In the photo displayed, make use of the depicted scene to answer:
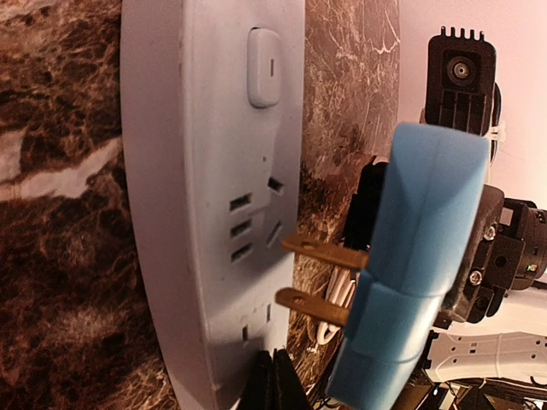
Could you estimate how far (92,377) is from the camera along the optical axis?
0.215ft

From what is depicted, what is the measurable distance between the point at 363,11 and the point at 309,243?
214 mm

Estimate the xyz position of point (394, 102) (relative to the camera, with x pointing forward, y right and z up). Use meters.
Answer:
(0.361, 0.177, 0.143)

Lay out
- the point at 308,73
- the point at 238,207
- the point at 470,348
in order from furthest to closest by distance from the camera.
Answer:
1. the point at 470,348
2. the point at 308,73
3. the point at 238,207

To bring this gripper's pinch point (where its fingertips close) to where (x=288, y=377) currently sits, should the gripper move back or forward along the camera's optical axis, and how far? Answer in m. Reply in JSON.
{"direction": "back", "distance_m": 0.021}

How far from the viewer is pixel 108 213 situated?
6.6cm

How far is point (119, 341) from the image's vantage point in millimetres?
73

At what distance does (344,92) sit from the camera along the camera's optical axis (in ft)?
0.606

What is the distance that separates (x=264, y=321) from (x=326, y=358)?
295 mm

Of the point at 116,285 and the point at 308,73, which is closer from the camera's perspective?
the point at 116,285

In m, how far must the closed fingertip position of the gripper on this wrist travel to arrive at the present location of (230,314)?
0.036

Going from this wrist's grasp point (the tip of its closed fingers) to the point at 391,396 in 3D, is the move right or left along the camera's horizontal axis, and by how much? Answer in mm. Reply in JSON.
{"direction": "right", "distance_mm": 23}

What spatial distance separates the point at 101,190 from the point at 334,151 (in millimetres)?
155

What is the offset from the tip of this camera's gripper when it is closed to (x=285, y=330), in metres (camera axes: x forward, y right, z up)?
(0.011, 0.005, 0.007)

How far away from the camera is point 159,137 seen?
0.053 meters

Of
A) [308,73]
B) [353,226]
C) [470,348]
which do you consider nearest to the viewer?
[308,73]

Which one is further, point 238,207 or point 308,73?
point 308,73

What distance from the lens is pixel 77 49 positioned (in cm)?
4.8

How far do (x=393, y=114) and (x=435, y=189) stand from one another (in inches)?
14.87

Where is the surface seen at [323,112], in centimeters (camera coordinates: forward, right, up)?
(16.1, 3.3, 5.4)

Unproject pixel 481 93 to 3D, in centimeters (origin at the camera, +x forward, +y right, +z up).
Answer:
(11.0, 10.6, 5.5)

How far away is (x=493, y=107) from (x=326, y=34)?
10.2 centimetres

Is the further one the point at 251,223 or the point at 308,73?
the point at 308,73

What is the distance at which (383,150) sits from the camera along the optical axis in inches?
13.24

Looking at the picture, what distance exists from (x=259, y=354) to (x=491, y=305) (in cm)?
12.6

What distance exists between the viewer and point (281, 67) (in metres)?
0.065

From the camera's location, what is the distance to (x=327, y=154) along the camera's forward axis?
0.179 metres
